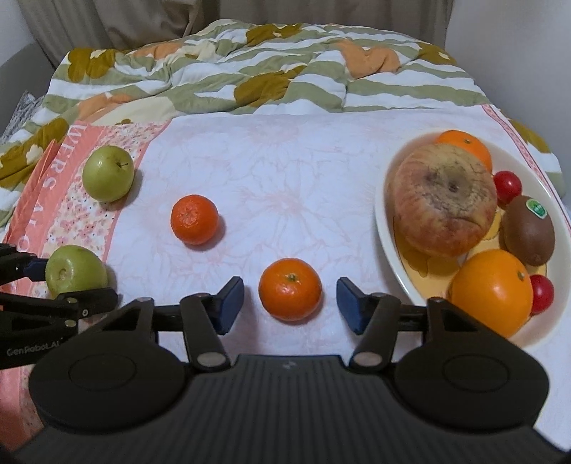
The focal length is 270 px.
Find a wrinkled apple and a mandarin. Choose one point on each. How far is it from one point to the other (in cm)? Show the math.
Wrinkled apple: pixel (445, 200), depth ≈ 12.9 cm
Mandarin: pixel (290, 290), depth ≈ 14.4 cm
Gap in the image plane ≈ 9.9 cm
Depth gap = 14.4 − 12.9 = 1.5 cm
Distance = √(gap in the image plane² + depth gap²) = √(9.9² + 1.5²) = 10.0 cm
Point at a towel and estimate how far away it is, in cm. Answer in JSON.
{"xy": [64, 200], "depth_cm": 23.4}
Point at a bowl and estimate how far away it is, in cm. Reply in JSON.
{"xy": [389, 243], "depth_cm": 15.0}
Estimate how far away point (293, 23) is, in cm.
106.7
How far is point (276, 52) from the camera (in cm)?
75.2
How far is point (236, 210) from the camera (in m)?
0.21
